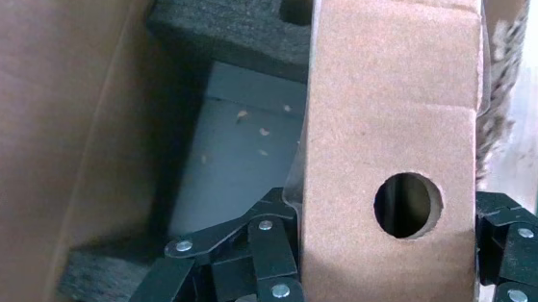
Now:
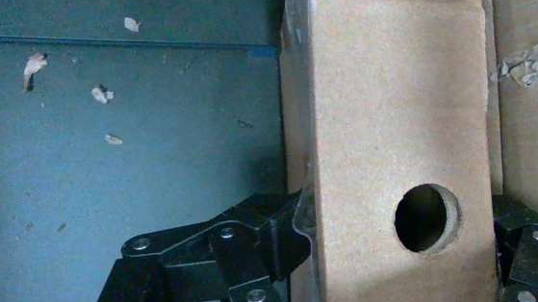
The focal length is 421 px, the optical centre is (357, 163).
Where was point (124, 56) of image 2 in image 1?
[278, 118]
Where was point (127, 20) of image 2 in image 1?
[285, 105]
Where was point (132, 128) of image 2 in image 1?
[272, 149]
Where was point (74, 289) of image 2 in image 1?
[226, 212]
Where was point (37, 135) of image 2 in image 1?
[234, 142]
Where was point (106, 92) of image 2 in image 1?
[266, 131]
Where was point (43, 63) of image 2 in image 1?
[246, 114]
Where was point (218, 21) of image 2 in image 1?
hidden
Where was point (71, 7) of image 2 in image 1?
[266, 96]
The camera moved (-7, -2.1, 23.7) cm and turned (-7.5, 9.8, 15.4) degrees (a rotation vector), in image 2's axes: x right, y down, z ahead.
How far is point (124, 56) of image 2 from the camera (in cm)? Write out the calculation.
In image 1: (278, 118)
Lens distortion: small
Corrected for the turn = (278, 118) rotated by (7.5, -9.8, -15.4) degrees = (181, 92)
Parallax in x = 181 − 124 = 57 px
Pixels from centre = 181 − 357 = -176 px
Depth = (focal length × move right − pixels from centre × move ahead) ÷ parallax = (421 × (-7) − (-176) × 23.7) ÷ 57 = (-2947 − (-4171.2)) ÷ 57 = 1224.2 ÷ 57 = 21.5 cm
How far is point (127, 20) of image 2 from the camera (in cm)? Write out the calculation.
In image 1: (285, 105)
Lens distortion: small
Corrected for the turn = (285, 105) rotated by (7.5, -9.8, -15.4) degrees = (184, 77)
Parallax in x = 184 − 127 = 57 px
Pixels from centre = 184 − 357 = -173 px
Depth = (focal length × move right − pixels from centre × move ahead) ÷ parallax = (421 × (-7) − (-173) × 23.7) ÷ 57 = (-2947 − (-4100.1)) ÷ 57 = 1153.1 ÷ 57 = 20.2 cm
